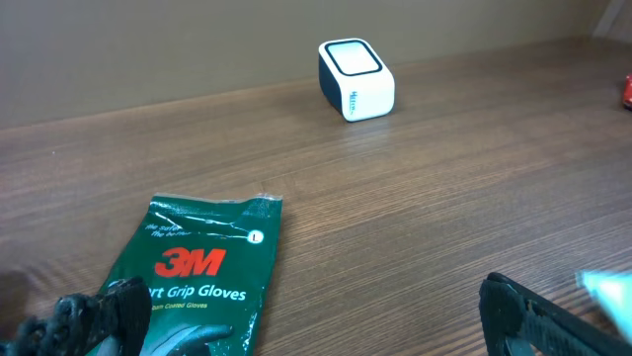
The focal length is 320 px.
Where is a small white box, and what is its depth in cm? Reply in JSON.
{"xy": [356, 79], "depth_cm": 46.1}
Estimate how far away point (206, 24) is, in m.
0.511
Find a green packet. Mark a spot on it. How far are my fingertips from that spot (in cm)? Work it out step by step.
Where the fingertips would meet: pixel (314, 292), depth ≈ 9.5 cm
Green packet: pixel (200, 248), depth ≈ 28.0 cm
Ahead = object depth − fingertip depth = 28.0 − 9.5 = 18.5 cm
Right of the fingertips ≈ -10.1 cm
Down from the fingertips ≈ 2.7 cm
Total distance = √(ahead² + right² + down²) = √(18.5² + (-10.1)² + 2.7²) = 21.2 cm
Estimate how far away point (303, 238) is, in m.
0.308
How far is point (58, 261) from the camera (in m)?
0.291
